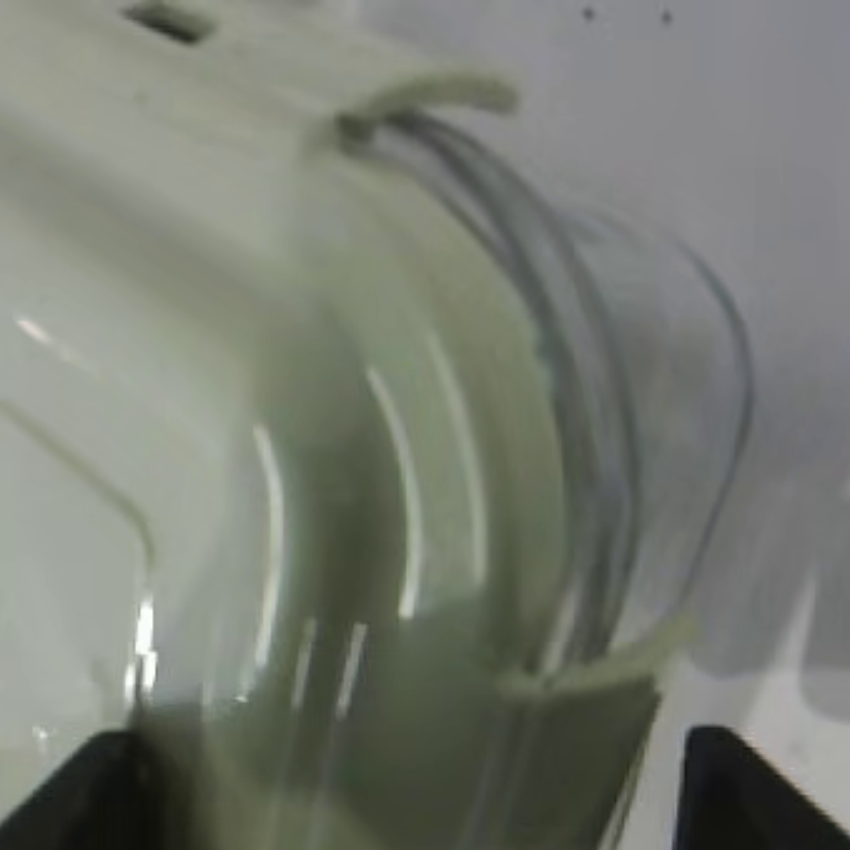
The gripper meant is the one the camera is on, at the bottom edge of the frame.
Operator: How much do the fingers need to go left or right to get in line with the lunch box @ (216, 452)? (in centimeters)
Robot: 1.5 cm to the left, roughly.
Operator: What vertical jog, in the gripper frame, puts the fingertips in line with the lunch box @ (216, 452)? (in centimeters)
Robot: Should be 4.1 cm up.
